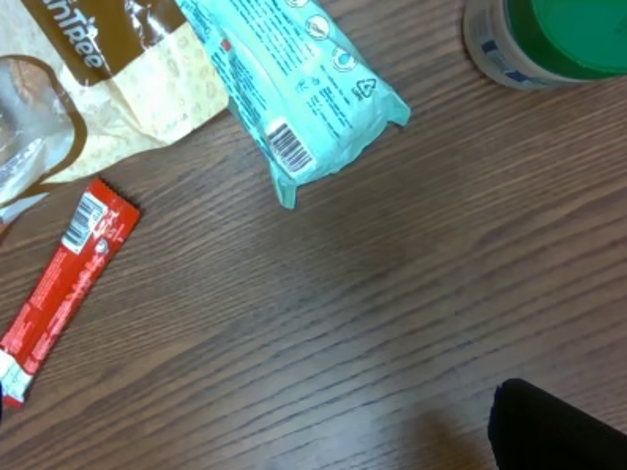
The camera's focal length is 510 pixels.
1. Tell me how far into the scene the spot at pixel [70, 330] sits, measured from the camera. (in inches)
11.8
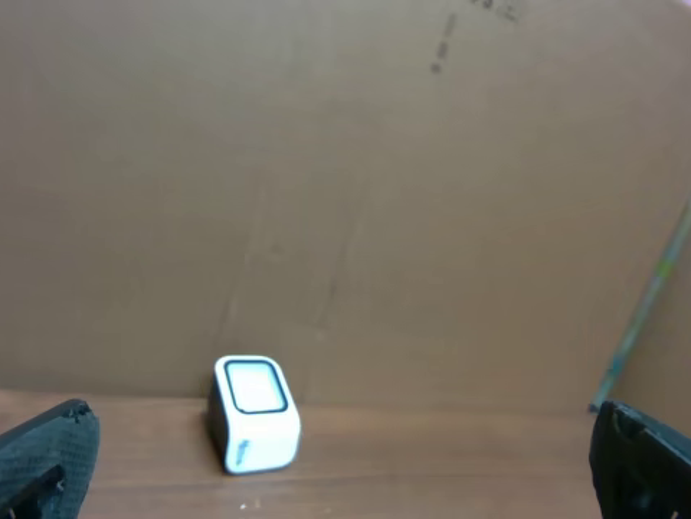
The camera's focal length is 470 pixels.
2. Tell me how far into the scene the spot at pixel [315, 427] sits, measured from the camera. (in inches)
26.2
